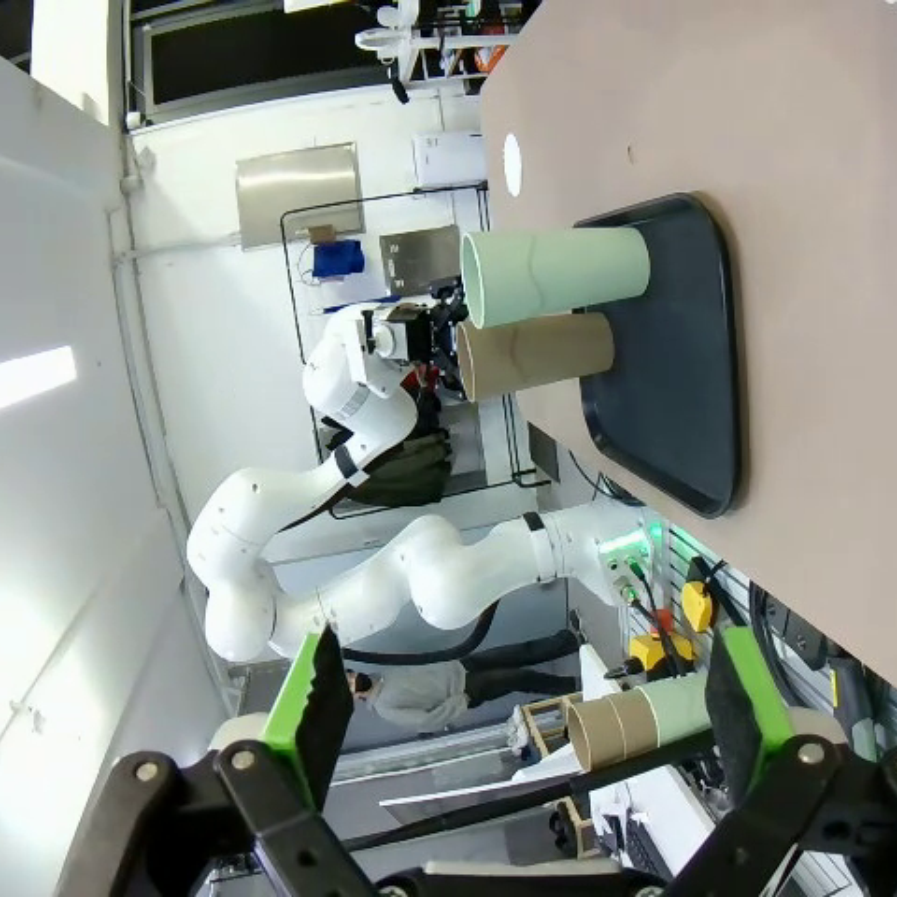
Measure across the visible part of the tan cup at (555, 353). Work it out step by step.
Physical size ~ 16.4 cm
Opposite edges: (461, 361), (614, 349)
Size in the image = sqrt((614 - 461)**2 + (361 - 349)**2) = 153 px
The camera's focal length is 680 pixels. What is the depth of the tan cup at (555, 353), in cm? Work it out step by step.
Distance = focal length * physical size / size in the image = 680 * 16.4 / 153 = 72.9 cm
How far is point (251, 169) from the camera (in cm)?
376.7
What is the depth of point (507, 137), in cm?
93.5
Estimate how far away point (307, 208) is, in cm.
392.2
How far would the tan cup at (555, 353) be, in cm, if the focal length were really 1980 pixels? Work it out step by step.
Distance = focal length * physical size / size in the image = 1980 * 16.4 / 153 = 212.2 cm
